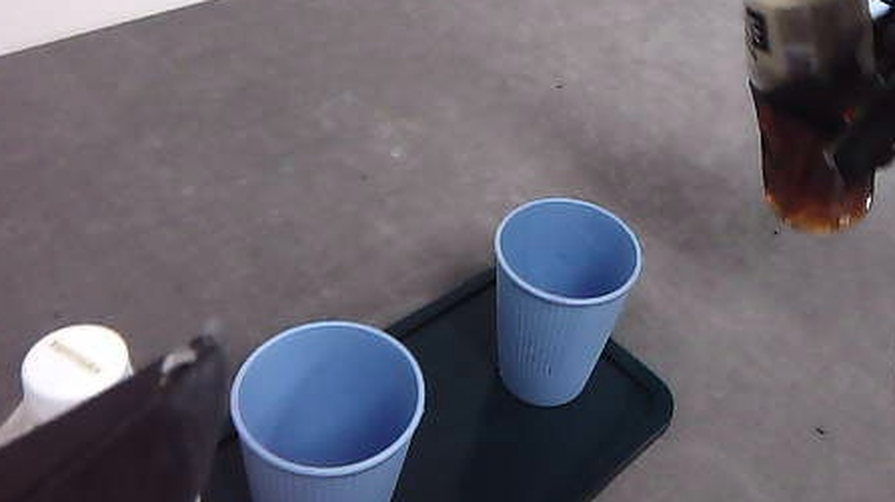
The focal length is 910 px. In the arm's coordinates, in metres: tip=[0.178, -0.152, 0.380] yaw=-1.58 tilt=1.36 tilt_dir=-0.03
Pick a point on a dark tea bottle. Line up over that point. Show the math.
Dark tea bottle: at (805, 69)
Where the gripper would land: below the image
Offset right in the image ~ 0.143 m
Offset up in the image ~ 0.344 m
Image right, in the arm's axes = (cos(yaw), sin(yaw)) = (cos(-1.58), sin(-1.58)) = (-0.009, -1.000)
Image up, in the arm's axes = (-sin(yaw), cos(yaw)) = (1.000, -0.009)
Move = offset right * image right + offset up * image up = 0.143 * (-0.009, -1.000) + 0.344 * (1.000, -0.009) = (0.343, -0.146) m
New position = tip + move = (0.178, -0.152) + (0.343, -0.146) = (0.521, -0.298) m
Length of the move = sqrt(0.343**2 + (-0.146)**2) = 0.373 m
Lined up before moving (within 0.02 m)? 0.373 >= 0.02, so no
